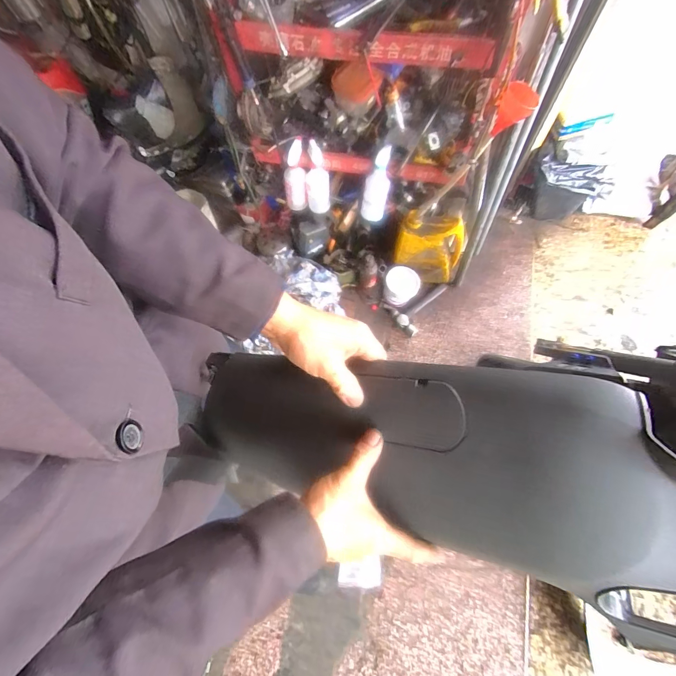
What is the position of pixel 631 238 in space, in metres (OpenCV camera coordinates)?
(1.236, -0.421, 1.488)

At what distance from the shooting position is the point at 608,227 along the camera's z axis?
151.2 cm

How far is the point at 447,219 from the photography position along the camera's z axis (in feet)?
3.86

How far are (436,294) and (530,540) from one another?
45.58 inches

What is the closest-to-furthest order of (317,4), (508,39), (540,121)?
1. (508,39)
2. (317,4)
3. (540,121)

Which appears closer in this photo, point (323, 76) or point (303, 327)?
point (303, 327)

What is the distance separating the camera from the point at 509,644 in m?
0.99

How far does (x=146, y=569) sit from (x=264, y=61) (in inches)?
51.27

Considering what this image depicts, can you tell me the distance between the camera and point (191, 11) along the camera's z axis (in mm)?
776

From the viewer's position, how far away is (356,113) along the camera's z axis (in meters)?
1.06

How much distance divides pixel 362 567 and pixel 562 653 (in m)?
0.59

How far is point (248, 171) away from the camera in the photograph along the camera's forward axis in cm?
120.0

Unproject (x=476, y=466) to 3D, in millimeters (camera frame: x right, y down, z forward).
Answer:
(118, 109, 300)

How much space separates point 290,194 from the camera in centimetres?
121.0

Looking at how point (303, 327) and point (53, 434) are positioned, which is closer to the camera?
point (53, 434)

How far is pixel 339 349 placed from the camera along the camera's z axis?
0.33m

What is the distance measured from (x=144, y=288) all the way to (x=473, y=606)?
1.22 meters

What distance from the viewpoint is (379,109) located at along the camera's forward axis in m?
1.05

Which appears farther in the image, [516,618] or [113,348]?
[516,618]

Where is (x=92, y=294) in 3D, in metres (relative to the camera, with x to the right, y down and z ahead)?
(-0.126, -0.022, 0.181)

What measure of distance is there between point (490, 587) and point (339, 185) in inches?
57.11

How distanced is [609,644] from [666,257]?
4.653ft

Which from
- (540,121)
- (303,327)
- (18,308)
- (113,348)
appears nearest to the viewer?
(18,308)
